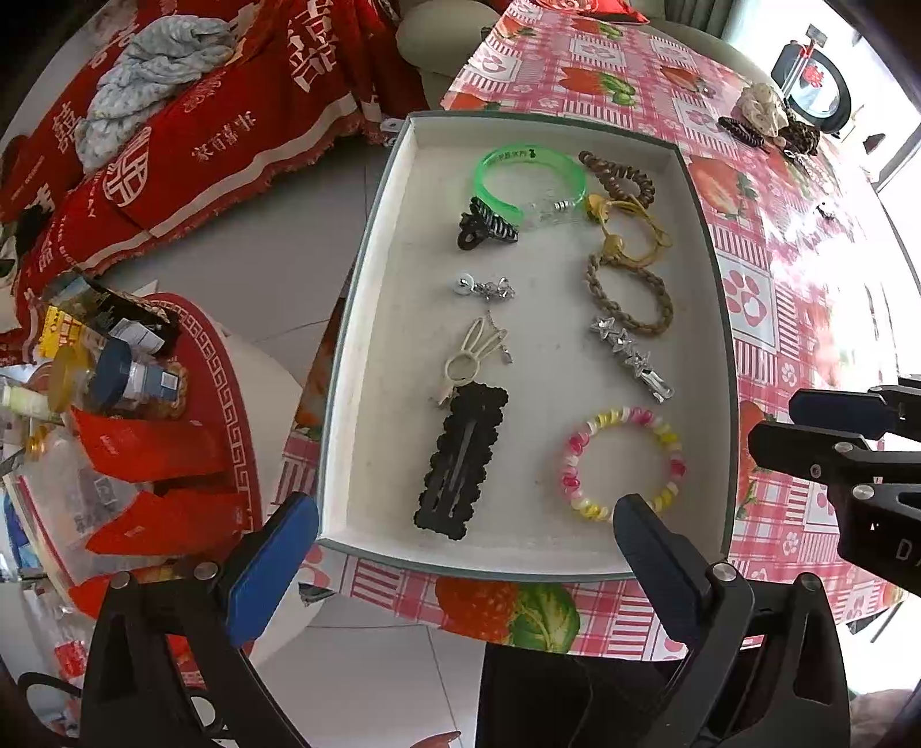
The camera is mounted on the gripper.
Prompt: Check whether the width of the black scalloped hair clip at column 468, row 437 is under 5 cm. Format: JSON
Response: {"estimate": true}

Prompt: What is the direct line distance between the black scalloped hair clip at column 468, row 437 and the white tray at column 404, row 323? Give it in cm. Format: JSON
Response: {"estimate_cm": 7.6}

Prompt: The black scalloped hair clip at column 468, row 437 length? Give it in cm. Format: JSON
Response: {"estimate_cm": 7.8}

